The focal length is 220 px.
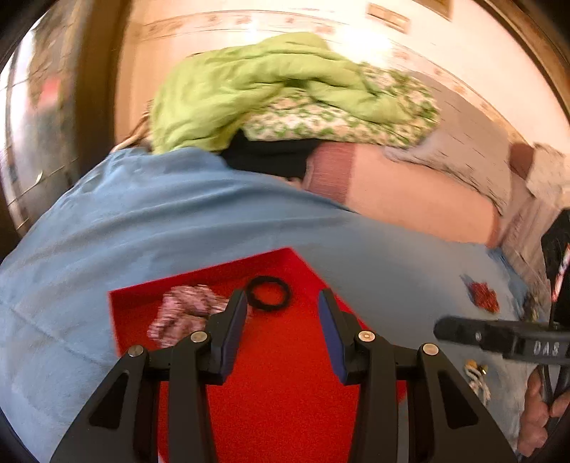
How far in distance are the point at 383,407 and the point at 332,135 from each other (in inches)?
22.13

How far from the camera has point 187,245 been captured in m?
0.286

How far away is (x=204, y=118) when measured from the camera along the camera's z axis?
0.438 m

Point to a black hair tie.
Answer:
(267, 292)

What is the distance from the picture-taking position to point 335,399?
172 millimetres

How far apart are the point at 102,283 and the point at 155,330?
118 millimetres

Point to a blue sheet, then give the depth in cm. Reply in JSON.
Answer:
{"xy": [199, 221], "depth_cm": 33.7}

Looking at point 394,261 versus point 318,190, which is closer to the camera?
point 394,261

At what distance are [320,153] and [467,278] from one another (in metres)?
0.516

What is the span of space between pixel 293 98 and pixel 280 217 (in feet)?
1.176

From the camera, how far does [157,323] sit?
15.9cm

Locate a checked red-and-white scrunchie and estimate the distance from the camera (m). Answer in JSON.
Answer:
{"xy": [182, 313], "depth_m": 0.177}

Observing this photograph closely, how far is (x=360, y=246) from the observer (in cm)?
41.5

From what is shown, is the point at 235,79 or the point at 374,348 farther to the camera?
the point at 235,79

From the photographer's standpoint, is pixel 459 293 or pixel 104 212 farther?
pixel 459 293

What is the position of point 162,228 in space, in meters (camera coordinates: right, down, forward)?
(-0.184, -0.014, 0.298)

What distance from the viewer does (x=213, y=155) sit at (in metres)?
0.489

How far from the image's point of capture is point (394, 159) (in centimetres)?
51.8

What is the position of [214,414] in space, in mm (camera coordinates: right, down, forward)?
(-60, 153, 136)

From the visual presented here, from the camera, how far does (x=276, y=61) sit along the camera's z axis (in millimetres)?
424
